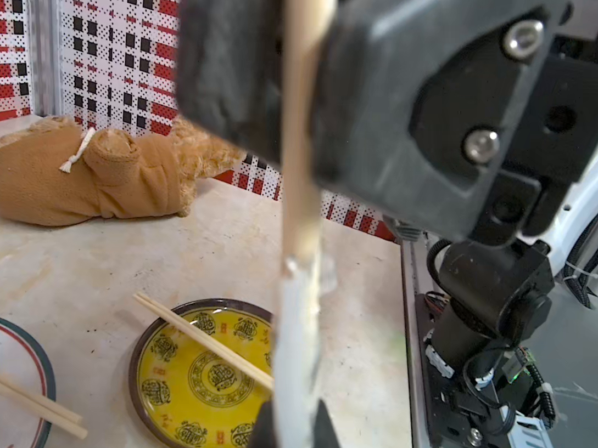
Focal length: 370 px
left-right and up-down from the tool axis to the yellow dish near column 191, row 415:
Left by 3 in; down by 7 in.
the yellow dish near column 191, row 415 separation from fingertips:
9 in.
